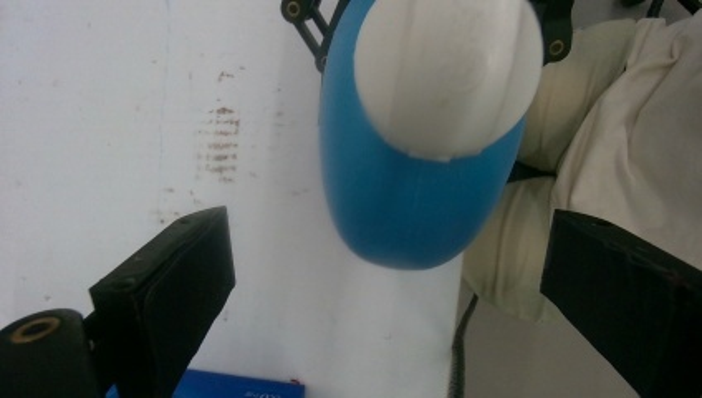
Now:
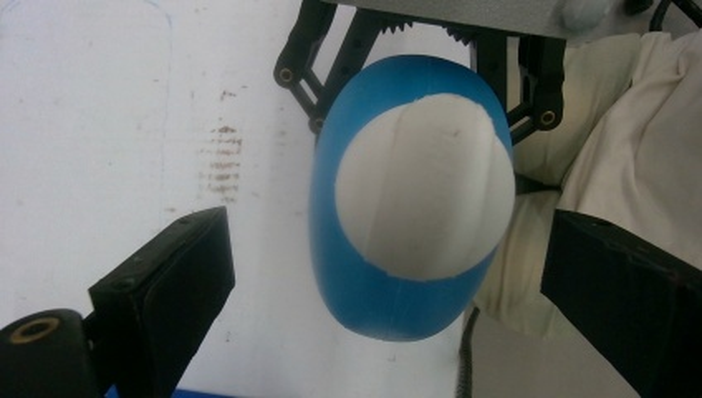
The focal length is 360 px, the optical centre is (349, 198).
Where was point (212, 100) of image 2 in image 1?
[210, 81]
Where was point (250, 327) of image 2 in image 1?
[248, 306]
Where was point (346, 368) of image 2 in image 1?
[343, 347]
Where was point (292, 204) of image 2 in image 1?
[289, 185]
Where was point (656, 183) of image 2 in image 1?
[649, 165]
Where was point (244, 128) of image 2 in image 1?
[241, 109]
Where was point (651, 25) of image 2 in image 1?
[648, 14]
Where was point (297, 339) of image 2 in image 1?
[294, 318]
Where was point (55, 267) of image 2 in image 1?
[55, 248]
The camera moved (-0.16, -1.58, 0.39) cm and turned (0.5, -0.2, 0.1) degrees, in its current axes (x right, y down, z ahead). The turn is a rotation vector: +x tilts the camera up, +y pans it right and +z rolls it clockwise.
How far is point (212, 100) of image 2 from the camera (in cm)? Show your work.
Same point in image 1: (210, 81)
Lens distortion: small
Corrected for the turn = (210, 81) rotated by (-0.5, 0.2, -0.1) degrees = (212, 85)
Parallax in y = 85 - 100 = -15 px
Pixels from centre = 85 - 198 = -113 px
Depth = (focal length · move down - pixels from centre · move ahead) / parallax = (360 · (-1.58) - (-113) · 0.39) / (-15) = (-568.8 - (-44.07)) / (-15) = -524.73 / (-15) = 35.0 cm
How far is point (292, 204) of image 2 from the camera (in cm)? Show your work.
Same point in image 1: (289, 185)
Lens distortion: small
Corrected for the turn = (289, 185) rotated by (-0.5, 0.2, -0.1) degrees = (290, 188)
Parallax in y = 188 - 204 = -16 px
Pixels from centre = 188 - 198 = -10 px
Depth = (focal length · move down - pixels from centre · move ahead) / parallax = (360 · (-1.58) - (-10) · 0.39) / (-16) = (-568.8 - (-3.9)) / (-16) = -564.9 / (-16) = 35.3 cm
